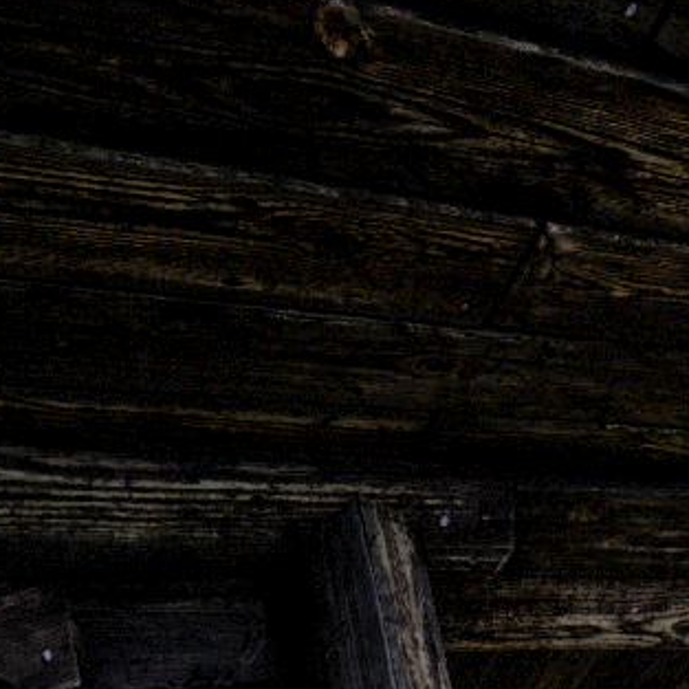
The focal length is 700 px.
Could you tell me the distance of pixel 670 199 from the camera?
1.36m

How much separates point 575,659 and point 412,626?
1456mm

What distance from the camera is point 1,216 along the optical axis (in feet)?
3.92

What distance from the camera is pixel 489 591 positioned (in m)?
2.23

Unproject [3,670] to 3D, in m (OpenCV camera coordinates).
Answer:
(-0.62, 0.60, 1.26)

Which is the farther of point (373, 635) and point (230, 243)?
point (373, 635)

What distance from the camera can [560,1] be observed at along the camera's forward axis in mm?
1059

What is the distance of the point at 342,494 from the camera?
5.96 ft

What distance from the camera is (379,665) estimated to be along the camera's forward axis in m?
1.54

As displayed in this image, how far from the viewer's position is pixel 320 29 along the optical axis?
3.43 ft

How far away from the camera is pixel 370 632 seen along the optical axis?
5.21ft

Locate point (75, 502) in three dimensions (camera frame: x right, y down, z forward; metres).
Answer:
(-0.61, 0.37, 1.61)

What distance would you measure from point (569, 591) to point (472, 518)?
651 mm

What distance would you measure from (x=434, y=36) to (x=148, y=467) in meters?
1.13

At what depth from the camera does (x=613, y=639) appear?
7.90 ft

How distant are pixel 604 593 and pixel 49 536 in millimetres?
1785

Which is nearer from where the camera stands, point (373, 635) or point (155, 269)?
point (155, 269)

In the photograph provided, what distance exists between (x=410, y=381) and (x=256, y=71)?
81 centimetres

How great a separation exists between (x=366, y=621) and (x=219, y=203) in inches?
39.4

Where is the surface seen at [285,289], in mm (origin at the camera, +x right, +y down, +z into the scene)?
(-115, -103, 1394)
